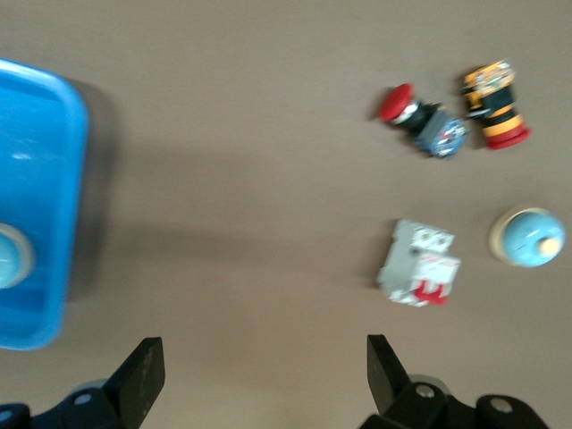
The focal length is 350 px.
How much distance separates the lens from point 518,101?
345 millimetres

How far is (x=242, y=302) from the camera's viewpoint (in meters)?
0.375

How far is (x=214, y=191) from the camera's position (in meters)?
0.343

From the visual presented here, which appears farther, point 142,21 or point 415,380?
point 415,380

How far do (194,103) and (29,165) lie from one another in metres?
0.164

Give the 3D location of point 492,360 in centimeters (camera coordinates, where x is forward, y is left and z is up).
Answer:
(42.2, -25.2, -17.8)

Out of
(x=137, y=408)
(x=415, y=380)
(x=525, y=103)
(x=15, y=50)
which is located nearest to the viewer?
(x=137, y=408)

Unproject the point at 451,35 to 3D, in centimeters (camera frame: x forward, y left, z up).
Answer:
(32.3, -15.5, 17.1)

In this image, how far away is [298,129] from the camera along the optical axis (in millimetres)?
334

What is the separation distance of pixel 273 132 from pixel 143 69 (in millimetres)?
130

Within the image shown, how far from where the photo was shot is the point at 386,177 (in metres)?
0.353

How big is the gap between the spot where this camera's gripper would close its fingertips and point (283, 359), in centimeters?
25.7

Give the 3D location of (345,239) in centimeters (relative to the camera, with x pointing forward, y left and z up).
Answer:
(36.6, -6.1, -2.5)

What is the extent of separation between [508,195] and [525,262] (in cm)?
7.2

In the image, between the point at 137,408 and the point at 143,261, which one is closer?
the point at 137,408

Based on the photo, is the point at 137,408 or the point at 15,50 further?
the point at 15,50

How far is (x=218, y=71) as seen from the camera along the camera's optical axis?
315 millimetres

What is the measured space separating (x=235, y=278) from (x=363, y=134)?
198 mm

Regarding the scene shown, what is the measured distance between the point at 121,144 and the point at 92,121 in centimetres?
3.2

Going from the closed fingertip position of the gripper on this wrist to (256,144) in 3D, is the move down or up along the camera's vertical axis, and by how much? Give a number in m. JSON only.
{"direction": "up", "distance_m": 0.129}

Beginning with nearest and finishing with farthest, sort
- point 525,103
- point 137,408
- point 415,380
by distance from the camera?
point 137,408 → point 525,103 → point 415,380

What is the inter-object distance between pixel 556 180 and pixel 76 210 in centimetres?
50.0

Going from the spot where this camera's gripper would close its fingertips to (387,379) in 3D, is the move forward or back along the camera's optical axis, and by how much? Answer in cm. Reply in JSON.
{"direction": "back", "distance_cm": 4.7}

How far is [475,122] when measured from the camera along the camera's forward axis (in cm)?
34.7

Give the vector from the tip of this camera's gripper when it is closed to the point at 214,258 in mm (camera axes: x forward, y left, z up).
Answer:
(196, 65, 15)

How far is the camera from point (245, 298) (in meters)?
0.374

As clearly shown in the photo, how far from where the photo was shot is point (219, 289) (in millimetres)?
369
